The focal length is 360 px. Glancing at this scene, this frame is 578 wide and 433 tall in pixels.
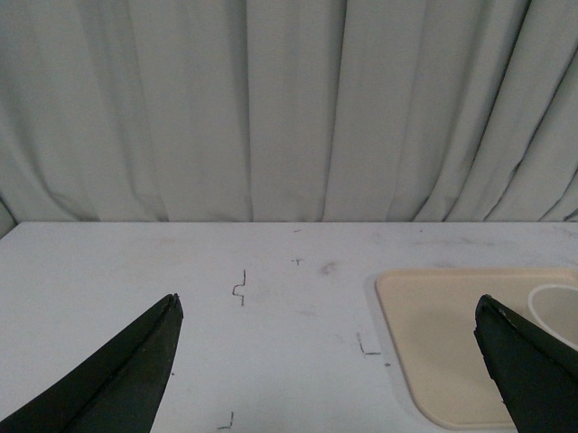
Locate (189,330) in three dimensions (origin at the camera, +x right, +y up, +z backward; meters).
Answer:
(-0.116, -0.127, -0.421)

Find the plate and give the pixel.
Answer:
(442,342)

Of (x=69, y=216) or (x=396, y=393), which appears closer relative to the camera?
(x=396, y=393)

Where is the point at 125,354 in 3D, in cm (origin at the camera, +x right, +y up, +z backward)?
(-3.4, -2.7, -7.4)

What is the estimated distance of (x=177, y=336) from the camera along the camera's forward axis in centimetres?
9.9

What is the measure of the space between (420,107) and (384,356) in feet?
1.113

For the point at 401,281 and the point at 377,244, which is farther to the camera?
the point at 377,244

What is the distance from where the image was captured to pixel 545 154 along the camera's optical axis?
1.778 ft

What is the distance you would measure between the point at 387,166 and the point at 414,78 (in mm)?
131

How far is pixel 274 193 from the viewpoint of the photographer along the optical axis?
0.583 meters

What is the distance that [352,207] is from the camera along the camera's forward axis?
1.979 feet

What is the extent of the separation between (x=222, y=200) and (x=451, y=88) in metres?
0.377

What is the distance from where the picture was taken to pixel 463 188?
583 mm

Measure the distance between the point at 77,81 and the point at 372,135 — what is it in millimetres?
405

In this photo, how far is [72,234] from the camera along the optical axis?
0.598m

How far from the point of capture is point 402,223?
0.636 metres

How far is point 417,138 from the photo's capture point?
53.4 centimetres

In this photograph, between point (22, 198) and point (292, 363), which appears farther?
point (22, 198)
